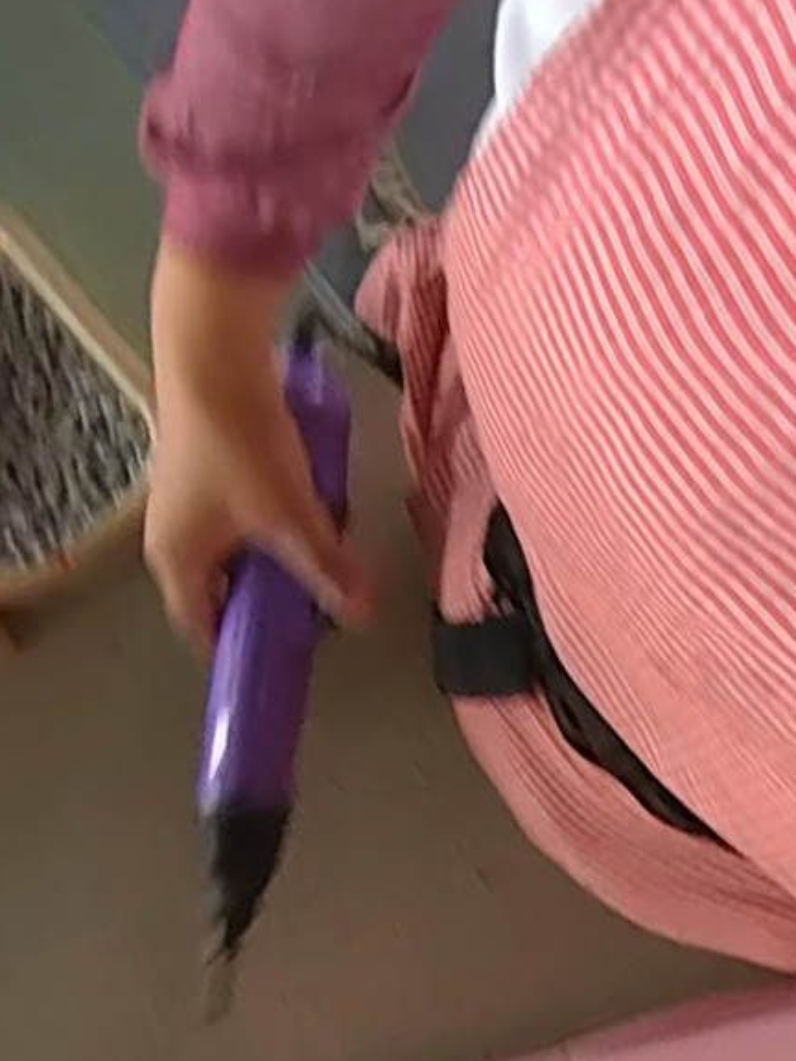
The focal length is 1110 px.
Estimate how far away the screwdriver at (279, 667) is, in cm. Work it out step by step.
Edge pixels: (324, 357), (208, 1009)
Real size across the line of sight: about 27.9 cm
Size in the image = sqrt((324 - 208)^2 + (1009 - 357)^2) = 662 px
Distance = focal length * real size / size in the image = 1110 * 27.9 / 662 = 46.8 cm
